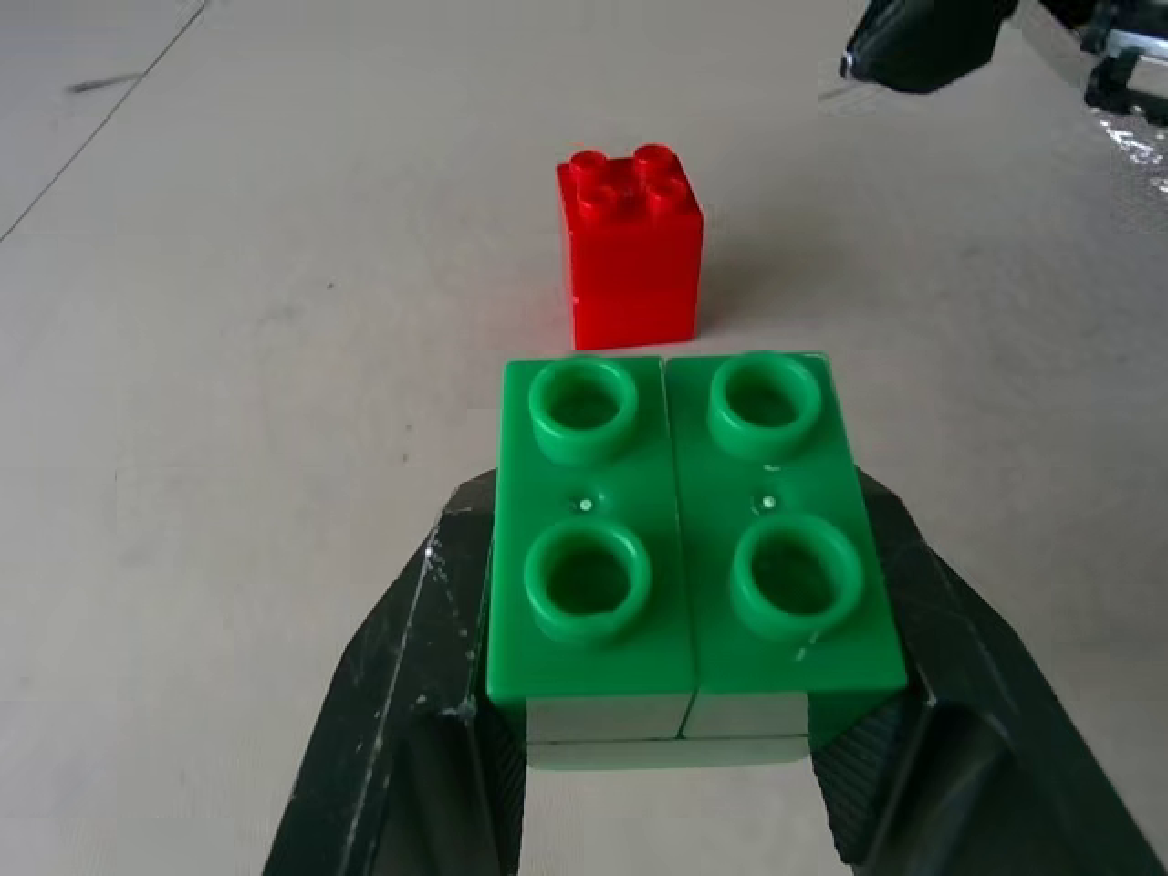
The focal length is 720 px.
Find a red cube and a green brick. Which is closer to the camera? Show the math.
Red cube: pixel (630, 208), depth: about 16.5 cm
Green brick: pixel (590, 665), depth: about 6.1 cm
Comparison: 6.1 < 16.5
Closer to the camera: green brick
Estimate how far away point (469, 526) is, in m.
0.077
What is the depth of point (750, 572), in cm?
6.2
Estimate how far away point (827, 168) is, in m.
0.237
